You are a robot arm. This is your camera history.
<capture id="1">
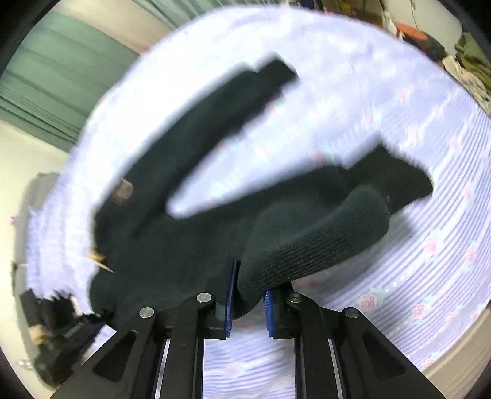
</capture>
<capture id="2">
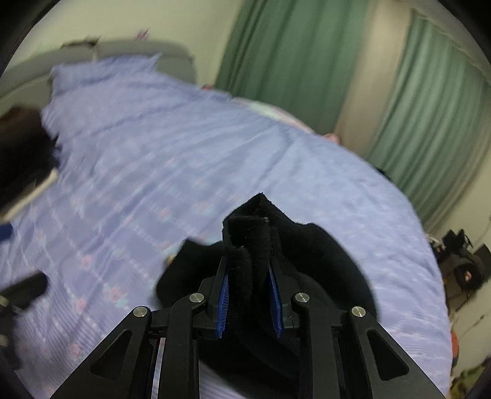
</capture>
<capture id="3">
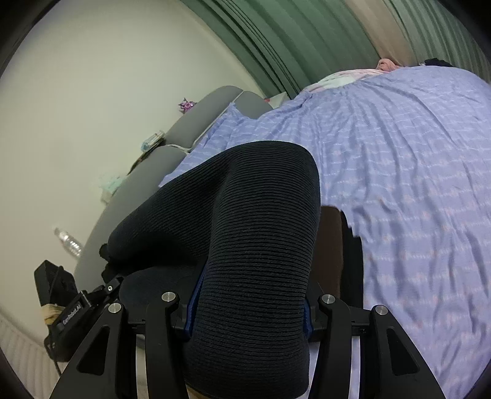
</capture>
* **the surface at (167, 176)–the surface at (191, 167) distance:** 10.4 cm
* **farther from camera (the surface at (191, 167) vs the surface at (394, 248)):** the surface at (191, 167)
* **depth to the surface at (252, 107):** 120.7 cm
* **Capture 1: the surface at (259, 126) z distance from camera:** 22.1 cm
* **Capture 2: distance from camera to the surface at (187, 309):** 6.8 cm
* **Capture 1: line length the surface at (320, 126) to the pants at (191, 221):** 18.6 cm
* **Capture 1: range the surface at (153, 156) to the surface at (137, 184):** 5.2 cm
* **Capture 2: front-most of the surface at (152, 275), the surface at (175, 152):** the surface at (152, 275)
